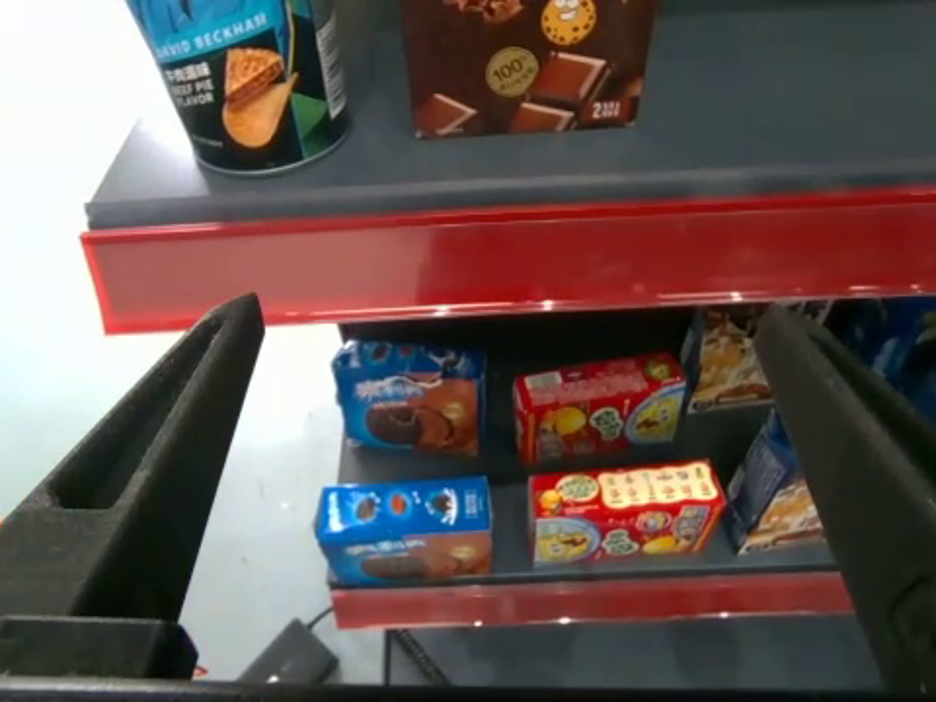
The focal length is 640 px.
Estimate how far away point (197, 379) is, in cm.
10.0
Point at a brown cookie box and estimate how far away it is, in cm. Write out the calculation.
Location: (461, 32)
Endpoints: (408, 69), (644, 69)
Size in pixels = 644 − 408 = 236 px
Physical size ≈ 8.8 cm
Distance = focal length × physical size ÷ size in pixels = 640 × 8.8 ÷ 236 = 23.9 cm
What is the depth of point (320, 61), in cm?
23.4
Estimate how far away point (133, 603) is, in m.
0.08
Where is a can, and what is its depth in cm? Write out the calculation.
Location: (248, 59)
Endpoints: (168, 87), (344, 87)
Size in pixels = 344 − 168 = 176 px
Physical size ≈ 6.5 cm
Distance = focal length × physical size ÷ size in pixels = 640 × 6.5 ÷ 176 = 23.6 cm
